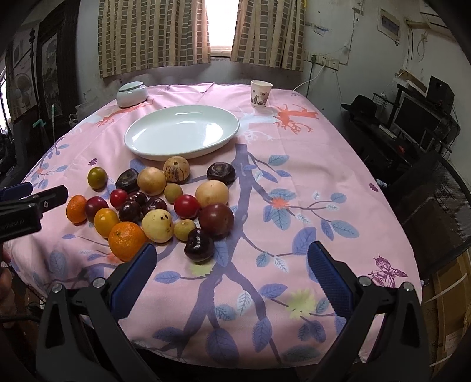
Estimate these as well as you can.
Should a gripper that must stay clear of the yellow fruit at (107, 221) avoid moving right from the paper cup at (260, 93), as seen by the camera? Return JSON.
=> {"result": "no"}
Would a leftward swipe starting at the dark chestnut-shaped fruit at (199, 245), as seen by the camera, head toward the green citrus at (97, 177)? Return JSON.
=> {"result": "yes"}
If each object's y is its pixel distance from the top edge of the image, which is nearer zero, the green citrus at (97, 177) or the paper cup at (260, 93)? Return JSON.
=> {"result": "the paper cup"}
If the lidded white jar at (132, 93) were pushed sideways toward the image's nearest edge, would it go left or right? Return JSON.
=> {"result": "left"}
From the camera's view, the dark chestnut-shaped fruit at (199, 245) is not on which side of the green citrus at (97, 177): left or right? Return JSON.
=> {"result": "left"}
